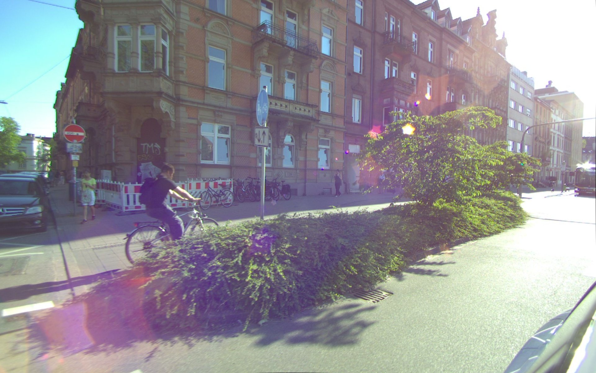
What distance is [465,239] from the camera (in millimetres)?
7542

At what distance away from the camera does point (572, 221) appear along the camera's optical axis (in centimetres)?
1133

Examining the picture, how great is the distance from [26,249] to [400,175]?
9281mm

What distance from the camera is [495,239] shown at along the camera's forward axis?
7.62 metres

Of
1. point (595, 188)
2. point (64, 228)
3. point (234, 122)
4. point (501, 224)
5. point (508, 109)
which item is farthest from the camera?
point (508, 109)

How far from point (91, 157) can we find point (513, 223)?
26331mm

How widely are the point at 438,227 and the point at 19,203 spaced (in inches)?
405

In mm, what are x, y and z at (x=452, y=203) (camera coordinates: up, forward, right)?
(-608, 9631, 4951)

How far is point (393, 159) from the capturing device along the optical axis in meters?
9.77

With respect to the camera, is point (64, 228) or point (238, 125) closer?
point (64, 228)

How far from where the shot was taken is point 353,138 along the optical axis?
22.6m

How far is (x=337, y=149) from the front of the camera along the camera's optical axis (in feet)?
70.1

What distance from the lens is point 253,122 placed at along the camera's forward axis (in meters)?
17.0

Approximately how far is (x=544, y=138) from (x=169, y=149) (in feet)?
220

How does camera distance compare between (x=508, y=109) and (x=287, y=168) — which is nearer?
(x=287, y=168)

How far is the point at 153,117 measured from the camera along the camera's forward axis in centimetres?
1470

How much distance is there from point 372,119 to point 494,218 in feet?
51.1

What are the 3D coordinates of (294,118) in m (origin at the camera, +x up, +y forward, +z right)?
(3.66, 18.28, 0.01)

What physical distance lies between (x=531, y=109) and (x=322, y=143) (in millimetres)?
49720

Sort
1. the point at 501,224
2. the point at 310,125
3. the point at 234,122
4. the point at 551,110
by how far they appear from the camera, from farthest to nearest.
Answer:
1. the point at 551,110
2. the point at 310,125
3. the point at 234,122
4. the point at 501,224

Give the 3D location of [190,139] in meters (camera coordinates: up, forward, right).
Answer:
(2.00, 14.81, -4.96)

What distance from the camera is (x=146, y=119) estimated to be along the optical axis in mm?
14756
